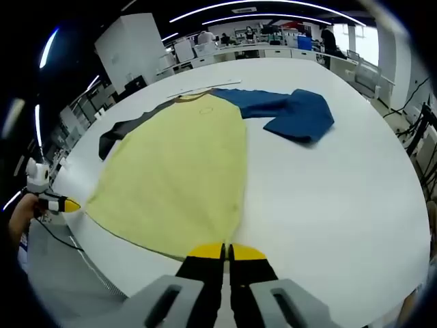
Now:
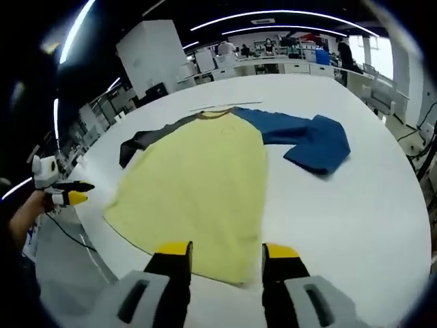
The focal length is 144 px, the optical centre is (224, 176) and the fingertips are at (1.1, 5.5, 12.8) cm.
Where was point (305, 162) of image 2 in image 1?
[286, 132]
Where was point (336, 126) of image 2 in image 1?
[317, 98]
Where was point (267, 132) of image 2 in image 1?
[245, 107]
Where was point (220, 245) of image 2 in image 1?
[203, 226]
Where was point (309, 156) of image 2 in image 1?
[291, 126]
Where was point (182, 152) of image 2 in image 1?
[160, 134]
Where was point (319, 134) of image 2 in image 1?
[300, 106]
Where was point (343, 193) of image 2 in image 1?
[330, 161]
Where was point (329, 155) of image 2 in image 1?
[311, 124]
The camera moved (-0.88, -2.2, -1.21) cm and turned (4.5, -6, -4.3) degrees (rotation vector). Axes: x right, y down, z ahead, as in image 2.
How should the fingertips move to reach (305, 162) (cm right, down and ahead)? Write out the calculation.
In image 1: (286, 132)
Lens distortion: too large to triangulate
Depth: about 20.5 cm
Right of the camera: about 13.0 cm
Down from the camera: about -2.2 cm
From the fingertips = (right, down, depth) - fingertips = (13.0, -2.2, 20.5) - (1.1, 5.5, 12.8) = (11.9, -7.7, 7.7) cm
If I closed now, would that point be between the fingertips? no
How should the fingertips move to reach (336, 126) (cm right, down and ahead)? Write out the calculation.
In image 1: (317, 98)
Lens distortion: too large to triangulate
Depth: about 20.4 cm
Right of the camera: about 21.5 cm
Down from the camera: about -9.6 cm
From the fingertips = (right, down, depth) - fingertips = (21.5, -9.6, 20.4) - (1.1, 5.5, 12.8) = (20.4, -15.1, 7.6) cm
If I closed now, would that point be between the fingertips? no
